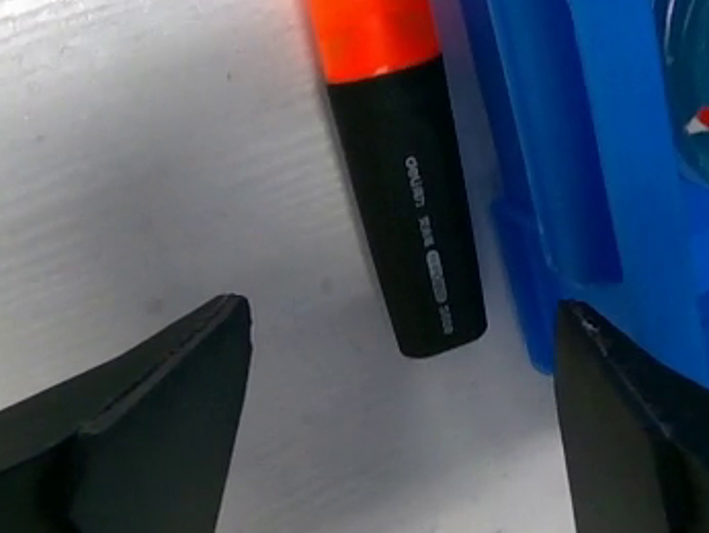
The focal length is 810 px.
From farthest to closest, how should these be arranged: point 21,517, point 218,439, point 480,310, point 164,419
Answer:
point 480,310
point 218,439
point 164,419
point 21,517

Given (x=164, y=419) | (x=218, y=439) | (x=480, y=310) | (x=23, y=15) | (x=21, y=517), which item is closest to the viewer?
(x=21, y=517)

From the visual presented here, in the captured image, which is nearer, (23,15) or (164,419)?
(164,419)

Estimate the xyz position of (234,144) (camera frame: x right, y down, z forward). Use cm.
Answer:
(-2.7, -2.8, 18.7)

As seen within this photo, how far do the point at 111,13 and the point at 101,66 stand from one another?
0.45 inches

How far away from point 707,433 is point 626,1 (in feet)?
0.206

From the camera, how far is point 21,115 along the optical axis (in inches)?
6.89

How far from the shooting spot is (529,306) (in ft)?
0.675

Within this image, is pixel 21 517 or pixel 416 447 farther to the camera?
pixel 416 447

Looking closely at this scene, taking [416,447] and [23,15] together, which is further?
[416,447]

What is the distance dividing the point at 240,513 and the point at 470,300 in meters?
0.083

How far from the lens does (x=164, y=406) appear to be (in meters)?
0.108

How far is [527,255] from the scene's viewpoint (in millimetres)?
195

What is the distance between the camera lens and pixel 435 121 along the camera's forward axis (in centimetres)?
18.1

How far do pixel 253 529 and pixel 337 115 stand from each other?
113 millimetres

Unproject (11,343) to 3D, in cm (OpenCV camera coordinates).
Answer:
(-7.7, 1.7, 19.0)

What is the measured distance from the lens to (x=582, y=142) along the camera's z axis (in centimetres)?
13.6

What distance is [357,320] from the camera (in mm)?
208

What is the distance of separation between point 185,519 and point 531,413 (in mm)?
134

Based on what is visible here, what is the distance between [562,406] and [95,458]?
80 mm

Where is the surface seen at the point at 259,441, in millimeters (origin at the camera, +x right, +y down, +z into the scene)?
(-24, 45, 212)

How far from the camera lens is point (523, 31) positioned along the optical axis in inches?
5.31

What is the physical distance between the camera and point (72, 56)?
0.173m
